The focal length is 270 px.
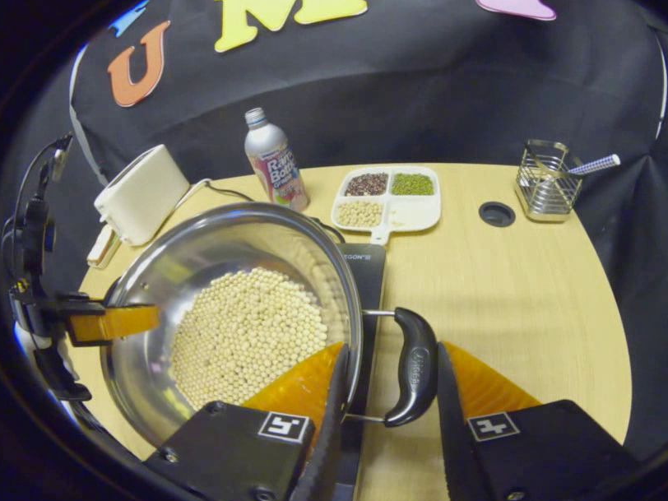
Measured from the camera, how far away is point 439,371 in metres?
0.108

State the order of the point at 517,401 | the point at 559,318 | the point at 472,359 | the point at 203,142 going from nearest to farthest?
the point at 517,401
the point at 472,359
the point at 559,318
the point at 203,142

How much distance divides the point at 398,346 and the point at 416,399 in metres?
0.119

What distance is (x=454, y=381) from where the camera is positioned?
92 mm

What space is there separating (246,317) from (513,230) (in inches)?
13.16

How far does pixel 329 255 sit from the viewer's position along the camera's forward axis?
0.170m

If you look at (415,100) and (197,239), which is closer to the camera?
(197,239)

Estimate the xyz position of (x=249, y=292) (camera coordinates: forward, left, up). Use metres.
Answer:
(0.246, 0.083, -0.045)

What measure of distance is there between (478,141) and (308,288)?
1.595 feet

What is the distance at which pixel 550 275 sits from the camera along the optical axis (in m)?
0.227

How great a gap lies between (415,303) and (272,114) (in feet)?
1.715

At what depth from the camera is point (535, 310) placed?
0.209 meters

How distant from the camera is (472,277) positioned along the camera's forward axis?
261 mm

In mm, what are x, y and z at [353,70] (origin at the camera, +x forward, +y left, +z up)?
(392, -15, 387)

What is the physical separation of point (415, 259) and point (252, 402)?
0.840 ft

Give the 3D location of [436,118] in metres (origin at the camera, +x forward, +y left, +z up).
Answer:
(0.436, -0.190, 0.302)

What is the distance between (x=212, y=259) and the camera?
255mm

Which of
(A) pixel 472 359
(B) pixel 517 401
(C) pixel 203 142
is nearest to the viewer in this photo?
(B) pixel 517 401

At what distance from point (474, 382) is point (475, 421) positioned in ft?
0.104

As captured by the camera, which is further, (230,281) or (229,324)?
(230,281)

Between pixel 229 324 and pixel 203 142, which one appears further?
pixel 203 142

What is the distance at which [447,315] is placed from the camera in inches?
9.51

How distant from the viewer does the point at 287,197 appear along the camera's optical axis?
0.398 meters
